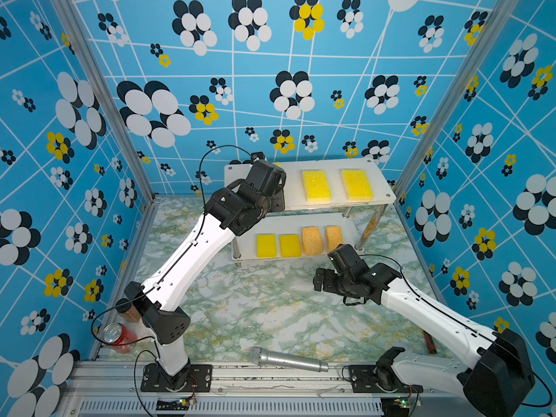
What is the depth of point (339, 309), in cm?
88.6
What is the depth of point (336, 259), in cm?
65.1
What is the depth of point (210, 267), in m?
0.992
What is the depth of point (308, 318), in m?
0.871
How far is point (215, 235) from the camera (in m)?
0.452
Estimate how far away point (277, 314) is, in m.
0.880
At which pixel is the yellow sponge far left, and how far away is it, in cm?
(265, 244), 97.2 cm
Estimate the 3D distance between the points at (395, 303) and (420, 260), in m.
0.665
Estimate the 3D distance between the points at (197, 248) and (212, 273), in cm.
55.2
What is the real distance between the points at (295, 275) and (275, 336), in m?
0.236
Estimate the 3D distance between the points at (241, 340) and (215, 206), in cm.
54.0
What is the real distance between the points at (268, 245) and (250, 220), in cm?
49.5
